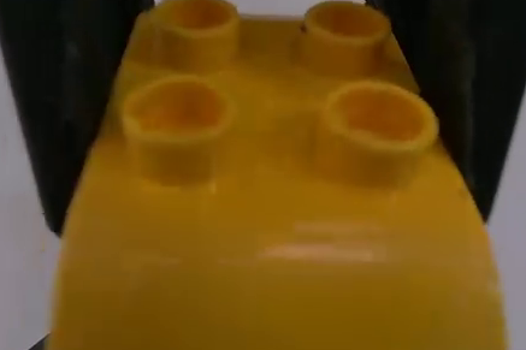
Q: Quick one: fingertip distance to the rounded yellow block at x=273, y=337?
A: about 2.6 inches
